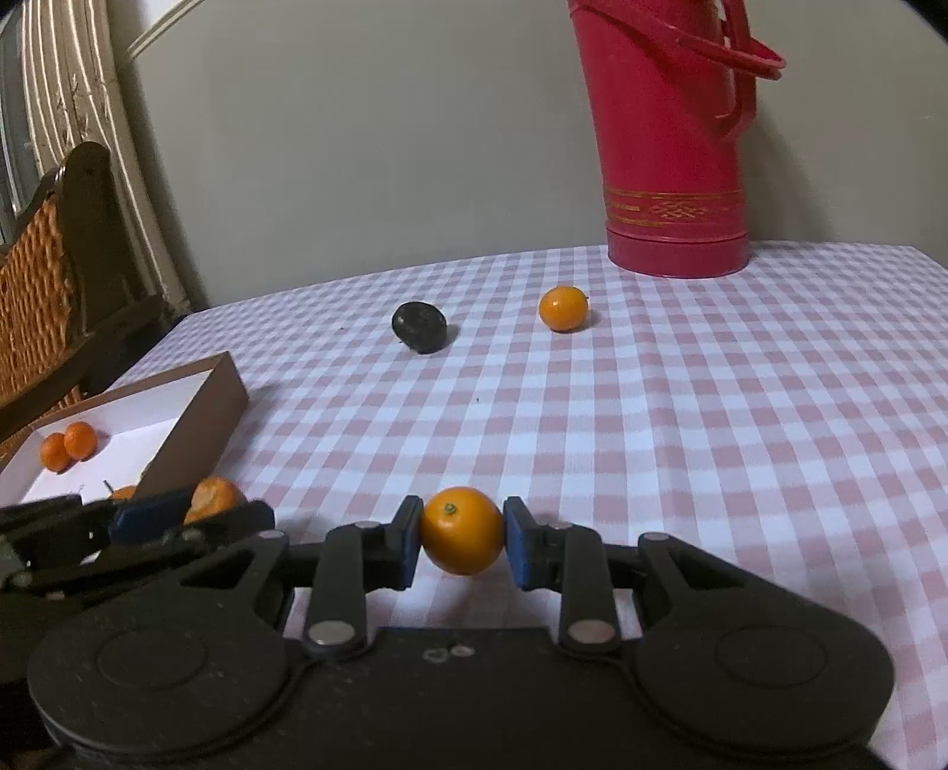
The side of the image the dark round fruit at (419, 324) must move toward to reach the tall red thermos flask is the right.
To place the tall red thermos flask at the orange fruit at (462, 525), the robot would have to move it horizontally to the left in the image.
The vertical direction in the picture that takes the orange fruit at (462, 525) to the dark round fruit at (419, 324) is up.
